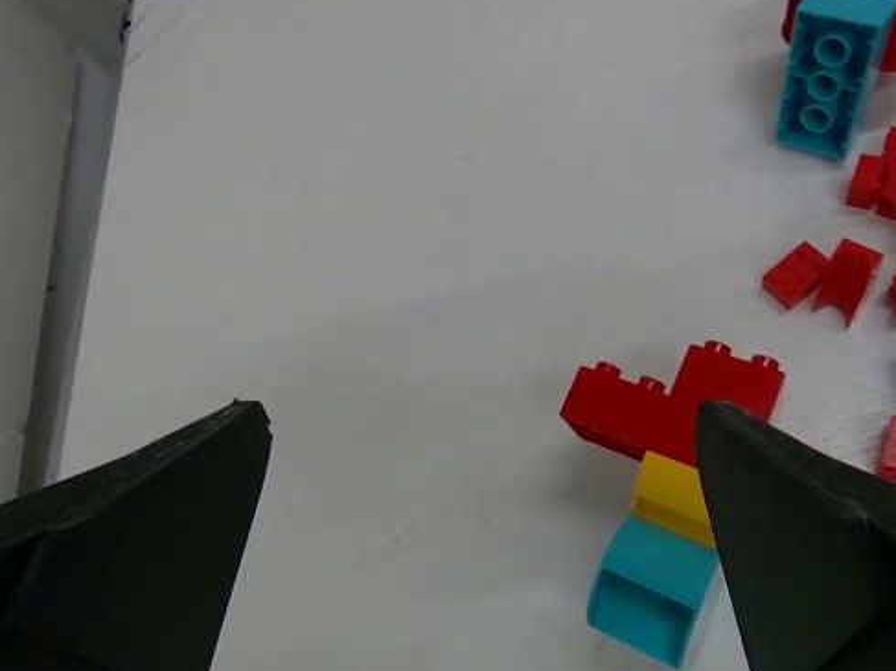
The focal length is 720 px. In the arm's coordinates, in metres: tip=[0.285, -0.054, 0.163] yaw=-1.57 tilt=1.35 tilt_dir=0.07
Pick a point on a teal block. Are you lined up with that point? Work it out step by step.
Teal block: pixel (843, 22)
Going straight down, the gripper lands at: (612, 541)
Error right in the image ≈ 0.111 m
Error up in the image ≈ 0.170 m
Image right, in the arm's axes = (cos(yaw), sin(yaw)) = (cos(-1.57), sin(-1.57)) = (0.001, -1.000)
Image up, in the arm's axes = (-sin(yaw), cos(yaw)) = (1.000, 0.001)
Move = error right · image right + error up · image up = 0.111 · (0.001, -1.000) + 0.170 · (1.000, 0.001) = (0.170, -0.111) m
Goal = tip + move = (0.285, -0.054) + (0.170, -0.111) = (0.455, -0.165) m
Distance to move = √(0.170² + (-0.111)²) = 0.203 m
Lined up (within 0.02 m)? 0.203 ≥ 0.02, so no
